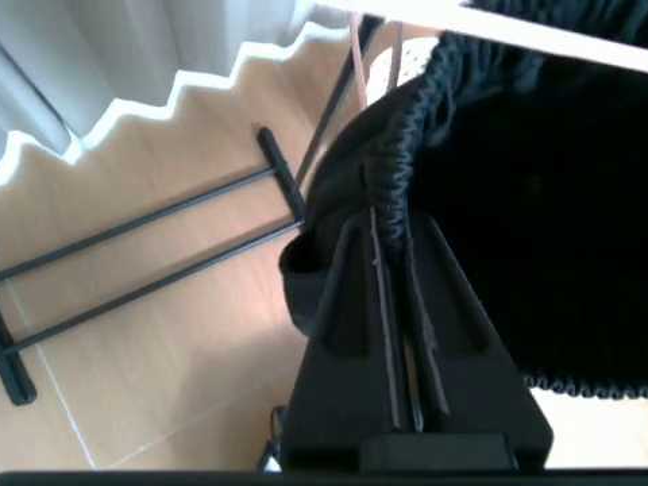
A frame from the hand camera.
Tell me how far into the scene point (x=209, y=300) sits, measured from the camera. (Unit: m) Leave out the unit.
=> 1.18
What distance separates point (x=259, y=43) from point (x=276, y=226)? (Unit: m) Leave out the unit.
=> 0.56
For this image, determine the depth of point (x=259, y=43). (Unit: m) Leave out the unit.
=> 1.34
From the camera's point of view, is point (x=289, y=178) more than 3 m away?
=> No
What's the z-distance of point (x=276, y=226) from the camera? (Unit: m) Leave out the unit.
=> 1.27
